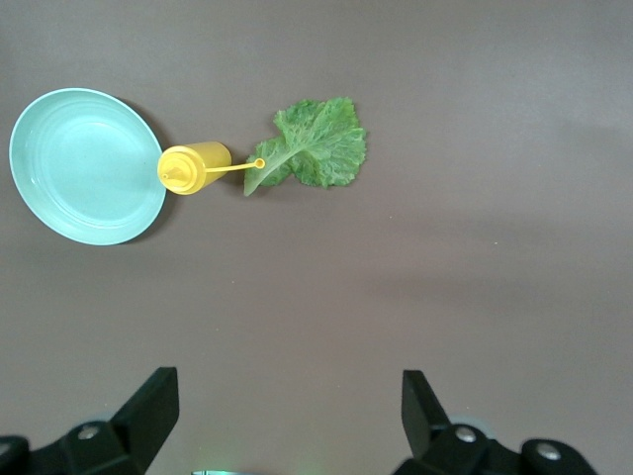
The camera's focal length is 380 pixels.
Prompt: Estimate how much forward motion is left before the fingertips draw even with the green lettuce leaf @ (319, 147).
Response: Approximately 13.3 inches

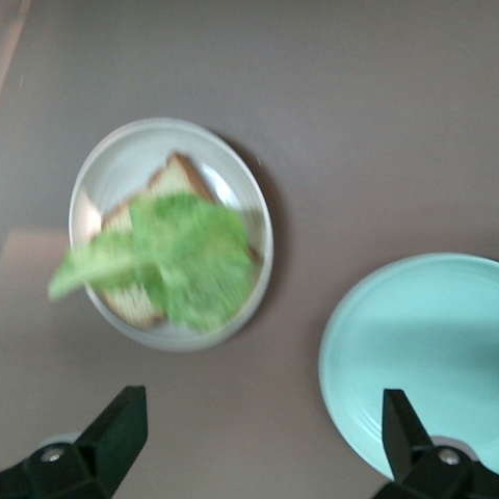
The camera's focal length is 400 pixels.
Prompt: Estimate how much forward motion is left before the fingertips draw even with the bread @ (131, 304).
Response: Approximately 8.2 inches

